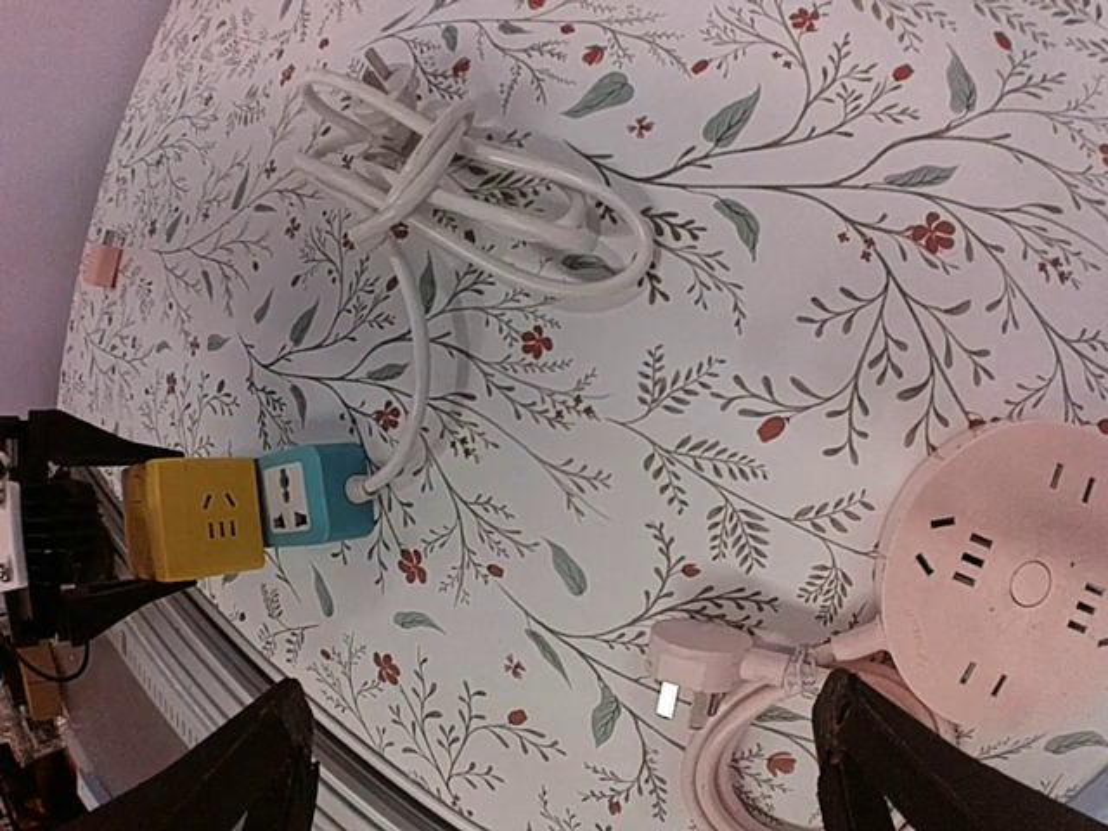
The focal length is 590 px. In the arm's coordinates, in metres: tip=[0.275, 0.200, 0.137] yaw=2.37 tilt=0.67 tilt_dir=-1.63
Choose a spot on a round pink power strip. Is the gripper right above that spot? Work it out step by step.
Round pink power strip: pixel (994, 537)
Where the gripper would land: (722, 570)
Error right in the picture ≈ 0.094 m
Error up in the picture ≈ 0.015 m
Picture right, in the arm's axes = (cos(yaw), sin(yaw)) = (cos(2.37), sin(2.37)) = (-0.717, 0.697)
Picture up, in the arm's axes = (-sin(yaw), cos(yaw)) = (-0.697, -0.717)
Move = error right * picture right + error up * picture up = 0.094 * (-0.717, 0.697) + 0.015 * (-0.697, -0.717) = (-0.078, 0.055) m
Target = tip + move = (0.275, 0.200) + (-0.078, 0.055) = (0.197, 0.255) m
Distance to move = sqrt((-0.078)^2 + 0.055^2) = 0.095 m
Lined up (within 0.02 m)? 0.095 >= 0.02, so no
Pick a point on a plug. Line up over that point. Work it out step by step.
Plug: pixel (695, 657)
Where the gripper would land: (722, 570)
Error right in the picture ≈ -0.001 m
Error up in the picture ≈ -0.022 m
Picture right, in the arm's axes = (cos(yaw), sin(yaw)) = (cos(2.37), sin(2.37)) = (-0.717, 0.697)
Picture up, in the arm's axes = (-sin(yaw), cos(yaw)) = (-0.697, -0.717)
Move = error right * picture right + error up * picture up = -0.001 * (-0.717, 0.697) + (-0.022) * (-0.697, -0.717) = (0.016, 0.015) m
Target = tip + move = (0.275, 0.200) + (0.016, 0.015) = (0.291, 0.215) m
Distance to move = sqrt(0.016^2 + 0.015^2) = 0.022 m
Lined up to begin with (within 0.02 m)? 0.022 >= 0.02, so no
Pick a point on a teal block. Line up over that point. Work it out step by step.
Teal block: pixel (305, 506)
Where the gripper would land: (722, 570)
Error right in the picture ≈ -0.190 m
Error up in the picture ≈ 0.020 m
Picture right, in the arm's axes = (cos(yaw), sin(yaw)) = (cos(2.37), sin(2.37)) = (-0.717, 0.697)
Picture up, in the arm's axes = (-sin(yaw), cos(yaw)) = (-0.697, -0.717)
Move = error right * picture right + error up * picture up = -0.190 * (-0.717, 0.697) + 0.020 * (-0.697, -0.717) = (0.122, -0.147) m
Target = tip + move = (0.275, 0.200) + (0.122, -0.147) = (0.397, 0.053) m
Distance to move = sqrt(0.122^2 + (-0.147)^2) = 0.191 m
Lined up to begin with (within 0.02 m)? 0.191 >= 0.02, so no
